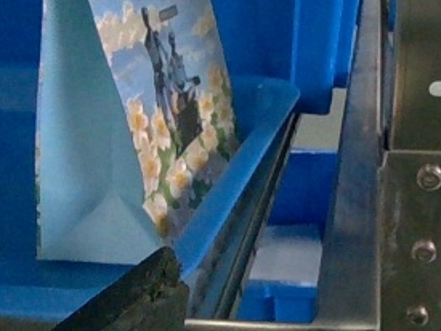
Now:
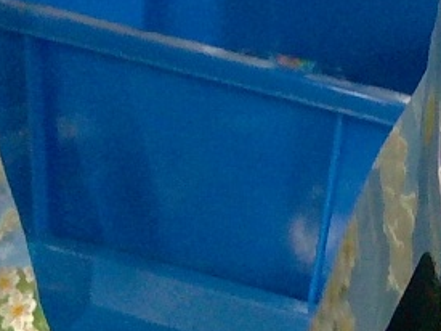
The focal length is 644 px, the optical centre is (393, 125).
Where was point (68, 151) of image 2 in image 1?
out of view
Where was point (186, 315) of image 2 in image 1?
[34, 100]
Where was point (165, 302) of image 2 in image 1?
[12, 92]
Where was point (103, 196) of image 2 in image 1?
out of view
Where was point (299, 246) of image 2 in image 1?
hidden
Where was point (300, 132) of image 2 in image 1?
out of view
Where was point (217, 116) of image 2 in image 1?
out of view
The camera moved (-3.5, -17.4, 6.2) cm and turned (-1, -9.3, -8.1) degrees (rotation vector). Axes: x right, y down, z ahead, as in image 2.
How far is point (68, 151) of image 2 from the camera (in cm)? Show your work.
In image 1: out of view, so can't triangulate
Depth by eye: about 38.9 cm
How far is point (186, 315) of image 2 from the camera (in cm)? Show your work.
In image 1: (34, 100)
Lens distortion: small
Corrected for the turn = (34, 100) rotated by (1, 9.3, 8.1) degrees = (167, 51)
Disparity in y = 51 - 315 = -264 px
Pixels from centre = 51 - 125 = -74 px
Depth = (focal length * move down - pixels from centre * move ahead) / disparity = (644 * (-17.4) - (-74) * 6.2) / (-264) = (-11205.6 - (-458.8)) / (-264) = -10746.8 / (-264) = 40.7 cm
